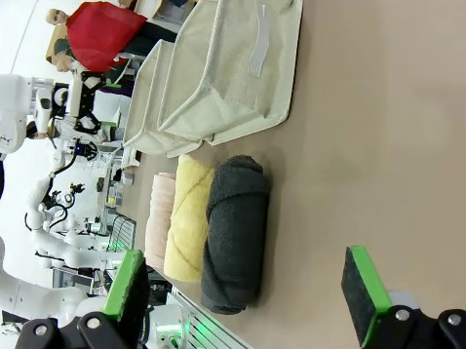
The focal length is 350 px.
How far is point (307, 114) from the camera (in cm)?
45.6
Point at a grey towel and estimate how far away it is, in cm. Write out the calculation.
Location: (237, 231)
Edge pixels: (229, 313), (242, 155)
Apparent size = sqrt((242 - 229)^2 + (313 - 155)^2) = 159 px
True size ≈ 21.7 cm
Distance from the camera = focal length * true size / apparent size = 350 * 21.7 / 159 = 47.8 cm
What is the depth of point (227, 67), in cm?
45.0
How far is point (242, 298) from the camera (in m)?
0.441
